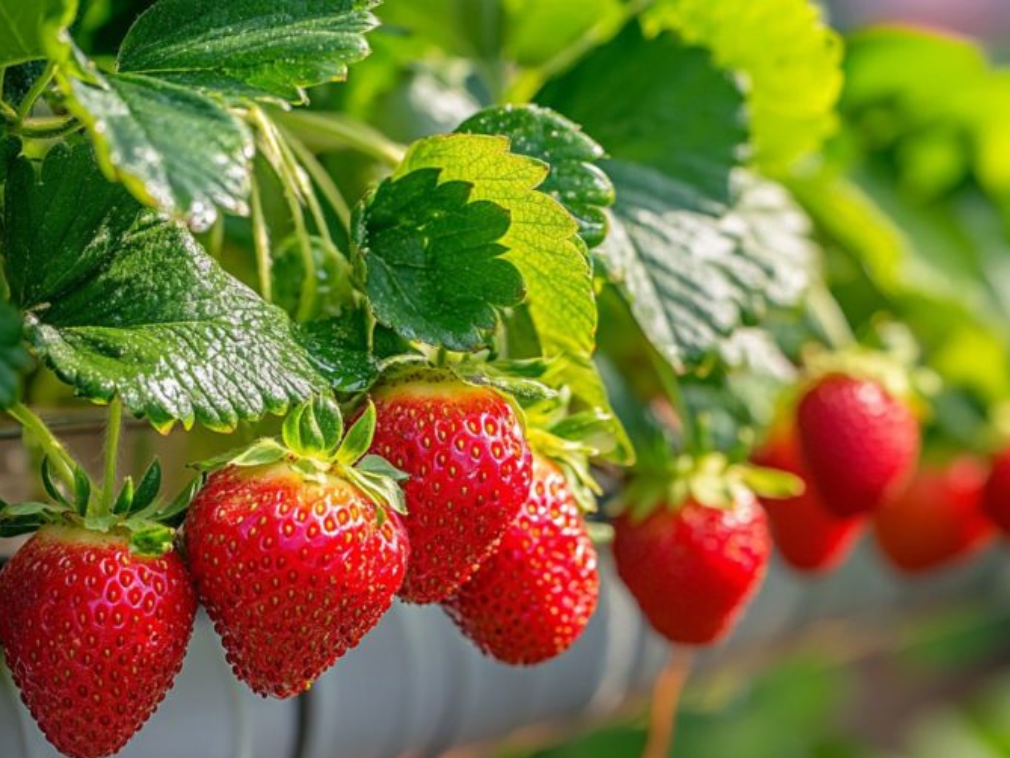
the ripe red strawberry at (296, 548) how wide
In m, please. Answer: 0.036m
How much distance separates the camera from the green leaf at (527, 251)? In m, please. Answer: 0.397m
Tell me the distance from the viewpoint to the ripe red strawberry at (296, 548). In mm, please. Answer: 380mm
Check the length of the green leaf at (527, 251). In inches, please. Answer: 2.4in
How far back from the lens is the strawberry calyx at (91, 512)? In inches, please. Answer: 15.2in
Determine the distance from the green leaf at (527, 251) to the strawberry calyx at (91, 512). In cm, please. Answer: 8.6cm
